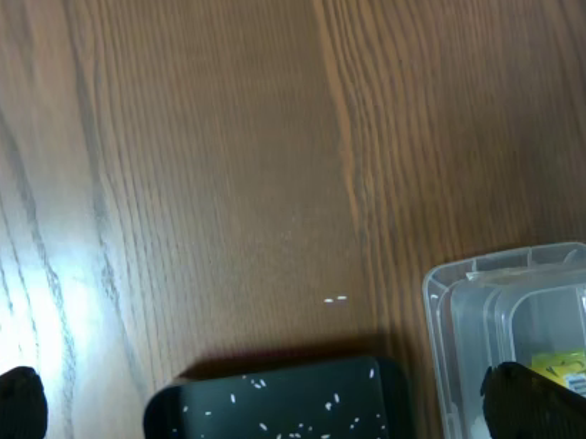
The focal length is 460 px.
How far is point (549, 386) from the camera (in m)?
0.078
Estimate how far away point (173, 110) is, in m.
0.361
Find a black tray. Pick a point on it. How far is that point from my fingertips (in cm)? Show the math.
Where the fingertips would meet: pixel (256, 390), depth ≈ 9.5 cm
Black tray: pixel (273, 398), depth ≈ 36.1 cm
Forward = object depth - fingertip depth = 36.1 - 9.5 = 26.6 cm
Right of the fingertips ≈ 1.0 cm
Down from the fingertips ≈ 10.1 cm
Total distance = √(forward² + right² + down²) = √(26.6² + 1.0² + 10.1²) = 28.5 cm
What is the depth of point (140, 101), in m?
0.360
